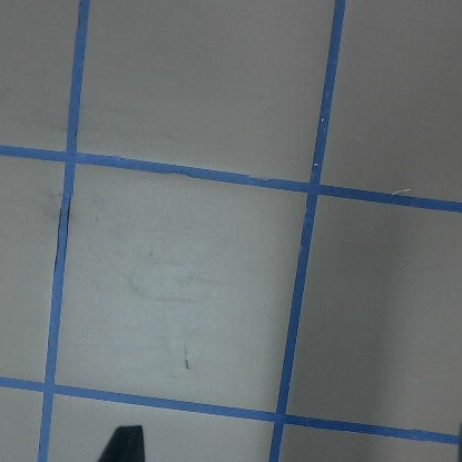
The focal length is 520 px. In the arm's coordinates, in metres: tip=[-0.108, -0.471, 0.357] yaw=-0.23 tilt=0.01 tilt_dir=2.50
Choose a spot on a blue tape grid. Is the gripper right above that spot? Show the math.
Blue tape grid: at (311, 195)
Spot straight below the gripper: (274, 272)
Error right in the picture ≈ 0.036 m
Error up in the picture ≈ 0.077 m
Picture right, in the arm's axes = (cos(yaw), sin(yaw)) = (cos(-0.23), sin(-0.23)) = (0.974, -0.228)
Picture up, in the arm's axes = (-sin(yaw), cos(yaw)) = (0.228, 0.974)
Move = error right × picture right + error up × picture up = 0.036 × (0.974, -0.228) + 0.077 × (0.228, 0.974) = (0.053, 0.067) m
Goal = tip + move = (-0.108, -0.471) + (0.053, 0.067) = (-0.055, -0.404) m
Length of the move = √(0.053² + 0.067²) = 0.085 m
Lined up (within 0.02 m)? 0.085 ≥ 0.02, so no
